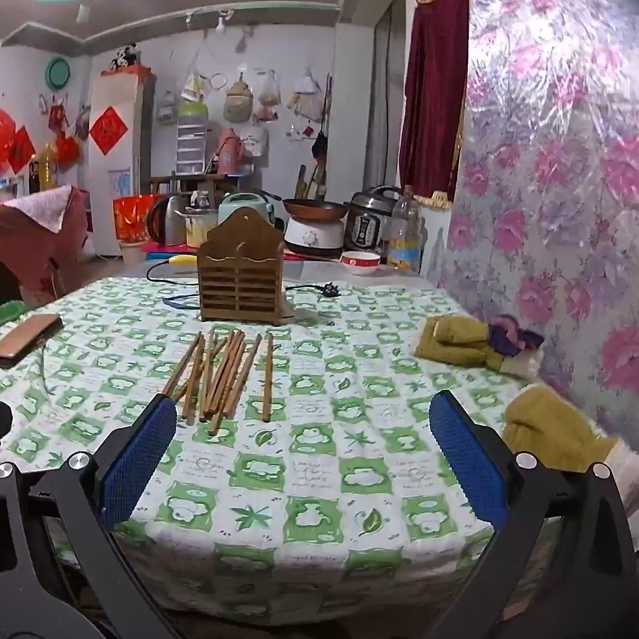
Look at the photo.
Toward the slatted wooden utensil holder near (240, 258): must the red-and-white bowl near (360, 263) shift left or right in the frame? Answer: Left
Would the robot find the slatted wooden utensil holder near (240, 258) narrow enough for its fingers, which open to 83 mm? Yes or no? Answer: No
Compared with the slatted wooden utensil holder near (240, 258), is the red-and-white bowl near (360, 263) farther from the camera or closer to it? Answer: Farther
